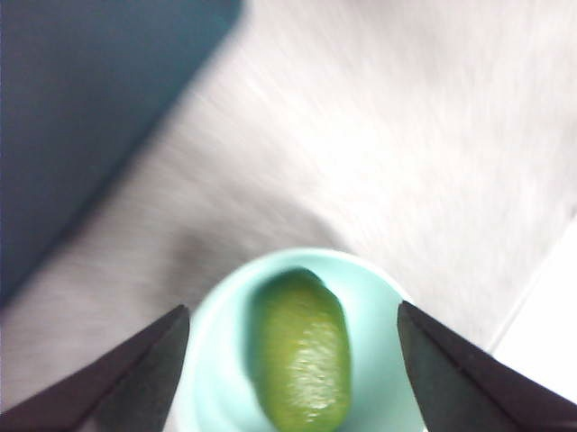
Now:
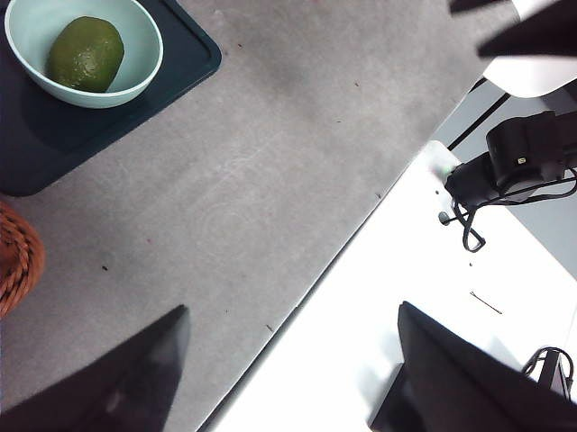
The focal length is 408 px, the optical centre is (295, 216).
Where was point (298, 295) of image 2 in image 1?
out of view
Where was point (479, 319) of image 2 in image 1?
out of view
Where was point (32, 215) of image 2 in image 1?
out of view
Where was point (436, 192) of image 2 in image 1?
out of view
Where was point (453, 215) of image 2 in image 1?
out of view
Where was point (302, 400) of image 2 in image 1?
out of view
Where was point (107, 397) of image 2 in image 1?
on the gripper
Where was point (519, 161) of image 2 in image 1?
out of view
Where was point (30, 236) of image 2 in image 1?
out of view
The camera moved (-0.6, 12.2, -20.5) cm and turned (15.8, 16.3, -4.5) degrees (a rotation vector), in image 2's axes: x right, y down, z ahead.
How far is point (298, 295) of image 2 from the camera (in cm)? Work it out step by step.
In image 1: out of view, so can't triangulate
Depth ≈ 42.5 cm
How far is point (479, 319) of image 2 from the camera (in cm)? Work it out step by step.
In image 1: out of view, so can't triangulate
Depth ≈ 52.2 cm
